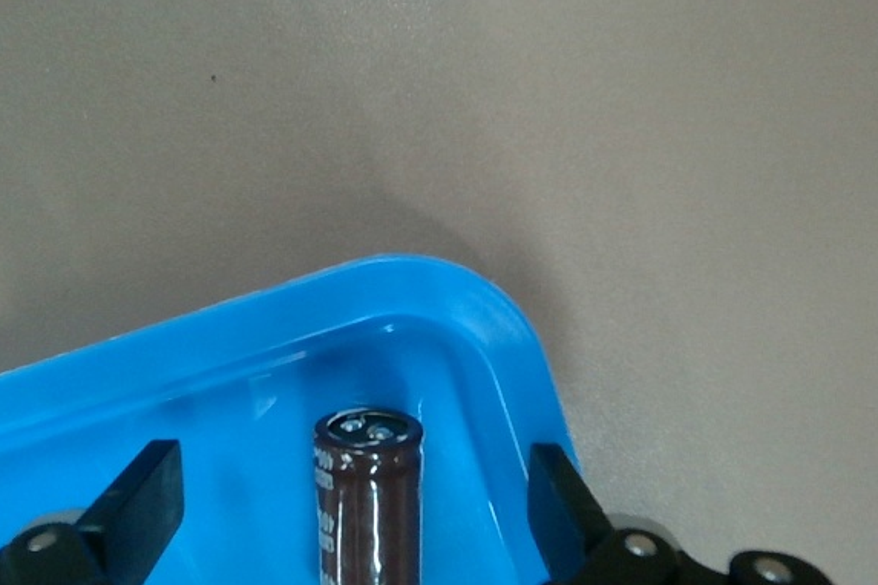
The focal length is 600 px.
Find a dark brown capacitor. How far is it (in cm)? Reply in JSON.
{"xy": [366, 449], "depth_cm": 14.7}
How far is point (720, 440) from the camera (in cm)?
17.1
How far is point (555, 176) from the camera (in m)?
0.167
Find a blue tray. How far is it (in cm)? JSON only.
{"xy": [54, 461], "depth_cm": 17.7}
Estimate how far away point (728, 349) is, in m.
0.169
